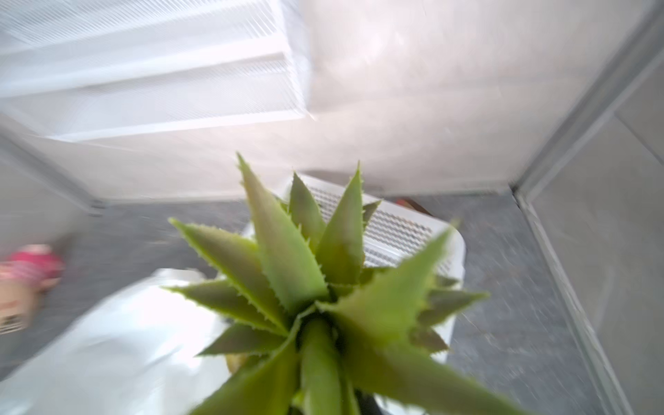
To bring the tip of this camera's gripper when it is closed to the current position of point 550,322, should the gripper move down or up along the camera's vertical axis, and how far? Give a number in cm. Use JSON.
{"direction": "down", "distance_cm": 12.4}

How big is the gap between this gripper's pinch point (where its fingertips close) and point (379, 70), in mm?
363

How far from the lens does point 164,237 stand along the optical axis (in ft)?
1.997

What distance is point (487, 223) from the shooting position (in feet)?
1.599

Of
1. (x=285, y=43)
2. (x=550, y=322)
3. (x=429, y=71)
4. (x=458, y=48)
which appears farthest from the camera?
(x=550, y=322)

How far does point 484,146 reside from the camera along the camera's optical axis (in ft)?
1.420

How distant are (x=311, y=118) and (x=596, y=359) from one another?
0.571 meters

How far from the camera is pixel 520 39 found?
0.994 feet

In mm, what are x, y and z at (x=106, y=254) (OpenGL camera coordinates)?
(-566, -115, -616)

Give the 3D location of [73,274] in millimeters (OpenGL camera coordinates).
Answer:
(-638, -160, -601)

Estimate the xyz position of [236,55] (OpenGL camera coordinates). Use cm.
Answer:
(-8.4, 14.3, -23.4)

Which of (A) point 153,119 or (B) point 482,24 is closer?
(B) point 482,24

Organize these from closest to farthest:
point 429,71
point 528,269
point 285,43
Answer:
1. point 285,43
2. point 429,71
3. point 528,269

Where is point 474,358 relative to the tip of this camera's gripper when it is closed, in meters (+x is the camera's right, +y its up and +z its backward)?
(0.248, -0.174, -0.277)

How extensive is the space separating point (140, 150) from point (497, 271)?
796 mm

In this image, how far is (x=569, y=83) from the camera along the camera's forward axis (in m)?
0.336

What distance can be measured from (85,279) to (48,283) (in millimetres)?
96

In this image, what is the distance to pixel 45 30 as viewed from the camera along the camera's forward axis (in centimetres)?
31.0

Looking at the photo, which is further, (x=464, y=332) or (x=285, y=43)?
(x=464, y=332)

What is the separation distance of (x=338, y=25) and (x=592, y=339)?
1.914 ft

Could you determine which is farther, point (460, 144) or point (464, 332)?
point (460, 144)

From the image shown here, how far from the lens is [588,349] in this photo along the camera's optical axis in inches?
14.05

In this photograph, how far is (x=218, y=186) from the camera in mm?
616

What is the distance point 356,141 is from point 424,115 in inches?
5.00

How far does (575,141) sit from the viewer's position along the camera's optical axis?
0.381 meters

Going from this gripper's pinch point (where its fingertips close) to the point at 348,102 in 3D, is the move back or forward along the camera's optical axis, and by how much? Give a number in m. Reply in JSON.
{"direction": "forward", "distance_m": 0.300}

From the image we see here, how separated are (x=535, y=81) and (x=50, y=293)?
1086mm
